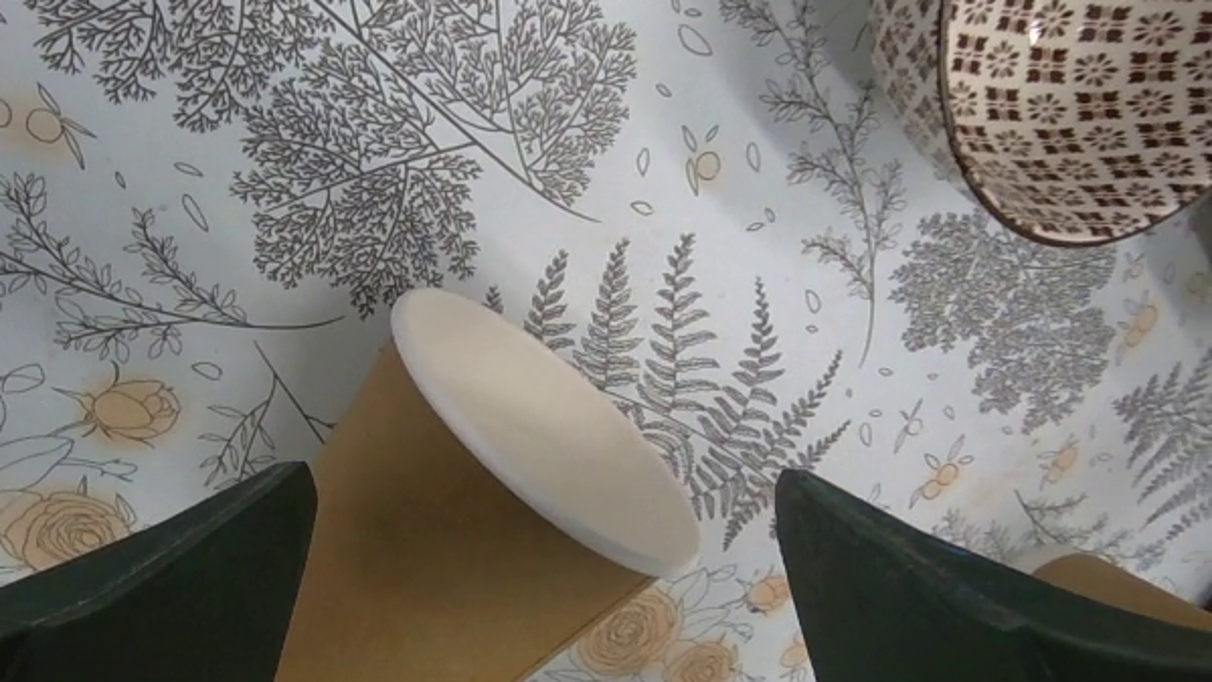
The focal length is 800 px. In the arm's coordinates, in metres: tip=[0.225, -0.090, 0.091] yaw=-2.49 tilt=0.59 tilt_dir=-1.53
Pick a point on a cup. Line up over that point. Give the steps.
Cup: at (494, 504)
Going straight down, the gripper lands at: (541, 487)
Offset right in the picture ≈ -0.010 m
Offset up in the picture ≈ 0.000 m
Picture right, in the arm's axes = (cos(yaw), sin(yaw)) = (cos(-2.49), sin(-2.49)) = (-0.795, -0.606)
Picture up, in the arm's axes = (-sin(yaw), cos(yaw)) = (0.606, -0.795)
Move = offset right × picture right + offset up × picture up = -0.010 × (-0.795, -0.606) + 0.000 × (0.606, -0.795) = (0.008, 0.006) m
Goal = tip + move = (0.225, -0.090) + (0.008, 0.006) = (0.233, -0.084) m
Length of the move = √(0.008² + 0.006²) = 0.010 m
Lined up before the move (within 0.02 m)? 0.010 < 0.02, so yes
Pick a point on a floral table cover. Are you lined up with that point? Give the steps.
Floral table cover: at (221, 122)
Going straight down, the gripper lands at: (541, 487)
Offset right in the picture ≈ -0.048 m
Offset up in the picture ≈ 0.061 m
Picture right, in the arm's axes = (cos(yaw), sin(yaw)) = (cos(-2.49), sin(-2.49)) = (-0.795, -0.606)
Picture up, in the arm's axes = (-sin(yaw), cos(yaw)) = (0.606, -0.795)
Move = offset right × picture right + offset up × picture up = -0.048 × (-0.795, -0.606) + 0.061 × (0.606, -0.795) = (0.075, -0.019) m
Goal = tip + move = (0.225, -0.090) + (0.075, -0.019) = (0.300, -0.109) m
Length of the move = √(0.075² + (-0.019)²) = 0.077 m
Lined up (within 0.02 m)? 0.077 ≥ 0.02, so no
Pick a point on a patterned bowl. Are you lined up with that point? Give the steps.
Patterned bowl: at (1043, 25)
Going straight down, the gripper lands at: (541, 487)
Offset right in the picture ≈ 0.167 m
Offset up in the picture ≈ 0.084 m
Picture right, in the arm's axes = (cos(yaw), sin(yaw)) = (cos(-2.49), sin(-2.49)) = (-0.795, -0.606)
Picture up, in the arm's axes = (-sin(yaw), cos(yaw)) = (0.606, -0.795)
Move = offset right × picture right + offset up × picture up = 0.167 × (-0.795, -0.606) + 0.084 × (0.606, -0.795) = (-0.082, -0.168) m
Goal = tip + move = (0.225, -0.090) + (-0.082, -0.168) = (0.143, -0.258) m
Length of the move = √((-0.082)² + (-0.168)²) = 0.187 m
Lined up (within 0.02 m)? 0.187 ≥ 0.02, so no
